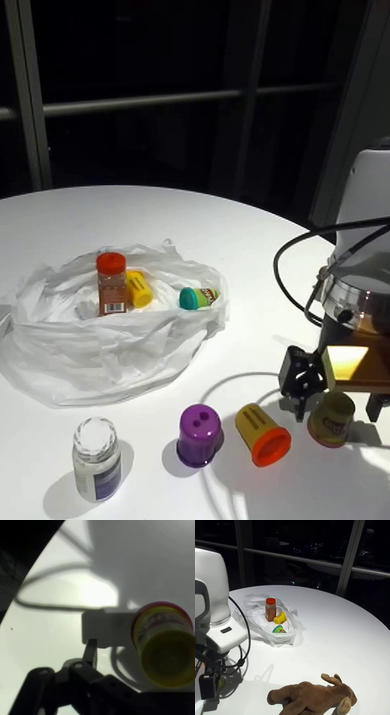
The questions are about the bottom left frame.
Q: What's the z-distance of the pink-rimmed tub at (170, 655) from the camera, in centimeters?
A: Close to 12.1 centimeters.
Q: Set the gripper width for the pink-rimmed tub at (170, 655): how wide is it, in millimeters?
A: I'd say 36 millimeters.
